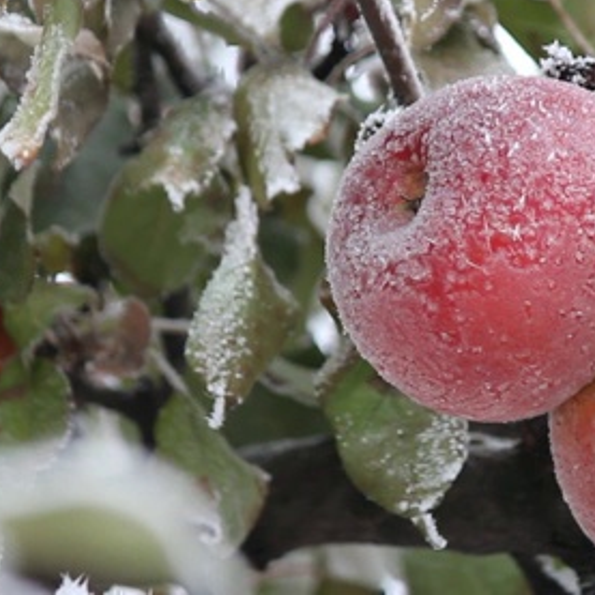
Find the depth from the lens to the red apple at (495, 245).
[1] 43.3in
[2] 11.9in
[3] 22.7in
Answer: [3]
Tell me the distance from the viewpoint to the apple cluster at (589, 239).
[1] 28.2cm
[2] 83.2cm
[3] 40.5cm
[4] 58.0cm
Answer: [4]
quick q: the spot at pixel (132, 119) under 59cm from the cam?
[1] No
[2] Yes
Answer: [1]
